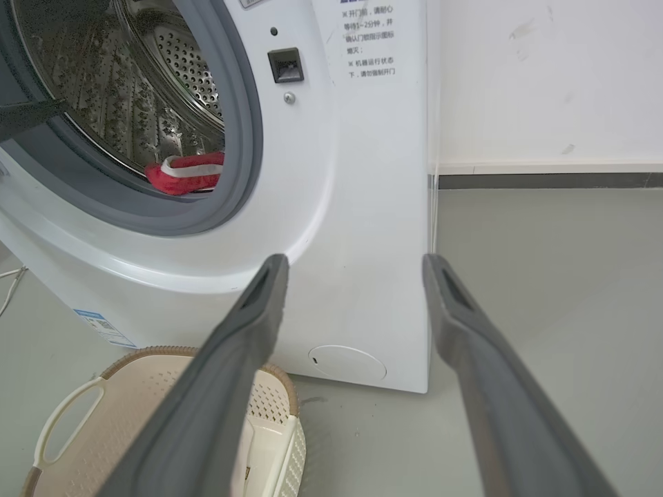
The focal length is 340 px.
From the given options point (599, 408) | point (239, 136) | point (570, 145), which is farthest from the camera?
point (570, 145)

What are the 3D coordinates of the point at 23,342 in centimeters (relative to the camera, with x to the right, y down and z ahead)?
(-72.4, 22.2, 80.8)

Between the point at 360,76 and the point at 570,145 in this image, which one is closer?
the point at 360,76

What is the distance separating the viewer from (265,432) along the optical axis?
0.524m

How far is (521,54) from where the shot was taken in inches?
26.12

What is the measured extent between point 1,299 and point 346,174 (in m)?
1.174

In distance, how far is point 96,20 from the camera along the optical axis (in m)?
0.539

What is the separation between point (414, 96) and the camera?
0.217 metres

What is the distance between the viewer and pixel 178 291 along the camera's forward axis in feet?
1.522

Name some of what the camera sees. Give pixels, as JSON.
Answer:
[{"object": "cream basket", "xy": [77, 407]}]

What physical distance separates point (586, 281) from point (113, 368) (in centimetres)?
81.7

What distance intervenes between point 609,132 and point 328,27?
0.810 m

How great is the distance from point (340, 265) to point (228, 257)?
0.153m

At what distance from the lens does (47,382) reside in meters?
0.703

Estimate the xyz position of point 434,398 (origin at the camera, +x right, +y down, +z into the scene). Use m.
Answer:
(0.161, 0.235, 0.524)

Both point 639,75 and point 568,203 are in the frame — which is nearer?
point 639,75

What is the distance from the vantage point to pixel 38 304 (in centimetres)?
90.1

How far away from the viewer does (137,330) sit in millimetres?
598
